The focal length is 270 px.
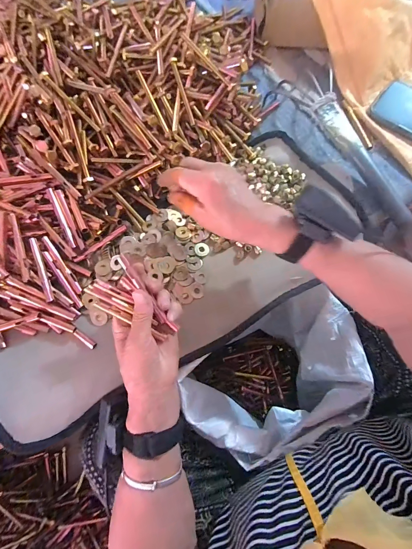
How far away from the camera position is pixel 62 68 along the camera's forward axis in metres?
0.399

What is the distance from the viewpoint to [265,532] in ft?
0.840

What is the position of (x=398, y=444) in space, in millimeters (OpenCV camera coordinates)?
(195, 172, 276)

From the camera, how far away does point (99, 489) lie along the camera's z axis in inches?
12.95

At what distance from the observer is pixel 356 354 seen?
0.427 m

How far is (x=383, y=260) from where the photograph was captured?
0.970 feet

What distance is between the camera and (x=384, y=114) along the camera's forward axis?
17.77 inches

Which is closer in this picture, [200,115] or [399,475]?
[399,475]

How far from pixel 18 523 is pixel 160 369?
63.1 cm

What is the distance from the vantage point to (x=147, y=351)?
28.2cm

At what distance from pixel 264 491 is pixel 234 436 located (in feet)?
0.290

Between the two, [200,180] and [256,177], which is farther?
[256,177]

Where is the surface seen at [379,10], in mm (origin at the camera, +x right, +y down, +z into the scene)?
(262, -400, 412)

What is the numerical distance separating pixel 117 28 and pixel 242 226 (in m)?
0.395

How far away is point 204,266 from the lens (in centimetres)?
39.7

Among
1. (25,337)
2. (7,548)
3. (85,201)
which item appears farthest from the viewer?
(7,548)

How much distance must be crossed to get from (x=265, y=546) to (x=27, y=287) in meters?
0.377

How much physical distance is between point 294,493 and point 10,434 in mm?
325

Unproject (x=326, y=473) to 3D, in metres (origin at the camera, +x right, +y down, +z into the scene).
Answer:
(0.126, 0.209, 0.286)

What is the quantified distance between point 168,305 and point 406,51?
56.8 centimetres

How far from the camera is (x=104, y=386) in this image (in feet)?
1.163

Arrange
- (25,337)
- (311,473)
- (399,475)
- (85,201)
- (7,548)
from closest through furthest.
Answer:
(399,475) < (311,473) < (25,337) < (85,201) < (7,548)

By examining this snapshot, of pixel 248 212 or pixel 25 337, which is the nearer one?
pixel 248 212
